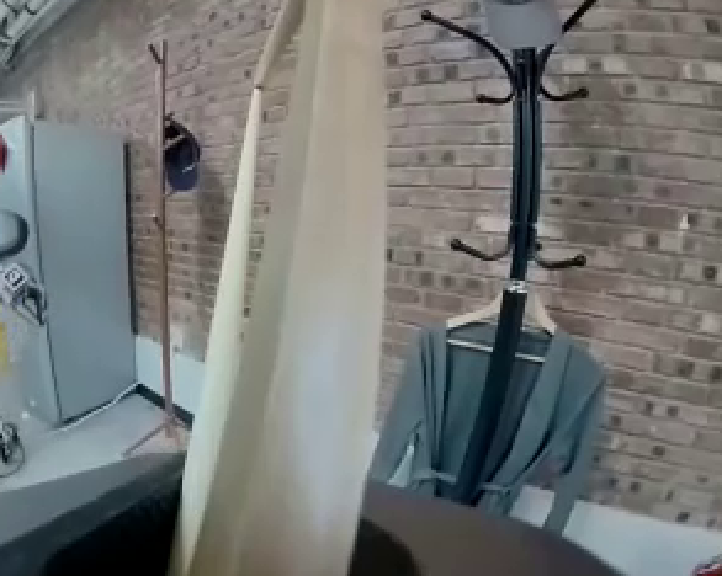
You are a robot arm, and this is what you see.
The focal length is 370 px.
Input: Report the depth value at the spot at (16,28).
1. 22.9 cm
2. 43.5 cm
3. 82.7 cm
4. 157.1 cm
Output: 4. 157.1 cm
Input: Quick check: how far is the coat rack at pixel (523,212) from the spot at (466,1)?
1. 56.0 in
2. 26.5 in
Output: 2. 26.5 in
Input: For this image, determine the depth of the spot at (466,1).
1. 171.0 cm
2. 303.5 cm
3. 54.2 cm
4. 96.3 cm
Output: 4. 96.3 cm
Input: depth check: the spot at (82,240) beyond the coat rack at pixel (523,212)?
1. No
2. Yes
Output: 2. Yes
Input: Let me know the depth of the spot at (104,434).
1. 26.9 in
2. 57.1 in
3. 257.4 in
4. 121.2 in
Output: 2. 57.1 in
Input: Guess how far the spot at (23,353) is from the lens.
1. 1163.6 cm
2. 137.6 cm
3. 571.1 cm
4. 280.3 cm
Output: 2. 137.6 cm
